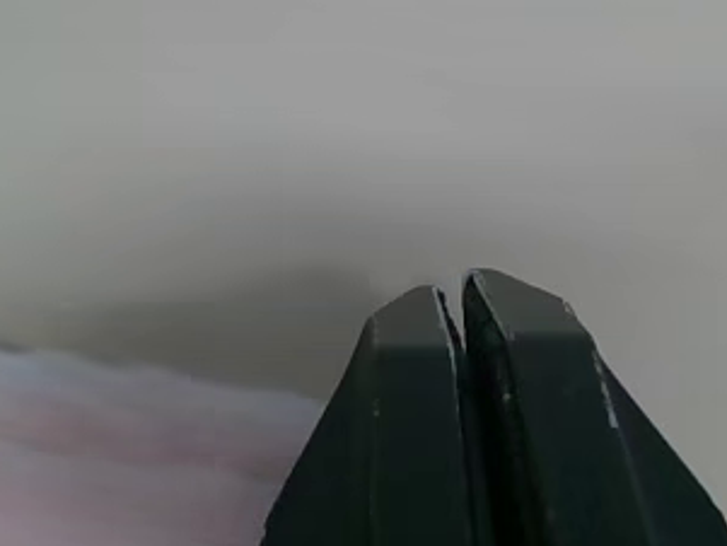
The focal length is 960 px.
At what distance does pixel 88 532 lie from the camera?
92 mm

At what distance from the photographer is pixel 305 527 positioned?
0.06 m

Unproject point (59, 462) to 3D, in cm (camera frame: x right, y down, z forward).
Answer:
(-3.0, 1.9, 9.5)

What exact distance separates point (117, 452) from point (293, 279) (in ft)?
0.09

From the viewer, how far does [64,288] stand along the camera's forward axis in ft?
0.33

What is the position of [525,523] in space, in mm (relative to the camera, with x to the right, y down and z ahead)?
(11, 16, 63)

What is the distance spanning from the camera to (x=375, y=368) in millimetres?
73

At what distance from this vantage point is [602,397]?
6.8cm

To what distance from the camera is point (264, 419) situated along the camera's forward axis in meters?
0.10

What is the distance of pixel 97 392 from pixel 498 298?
0.140 ft

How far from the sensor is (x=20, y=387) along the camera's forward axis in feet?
0.32

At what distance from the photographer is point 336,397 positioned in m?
0.07

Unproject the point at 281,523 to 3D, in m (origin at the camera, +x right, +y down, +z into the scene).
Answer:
(-0.005, 0.017, 0.064)

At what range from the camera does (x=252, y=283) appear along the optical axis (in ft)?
0.35
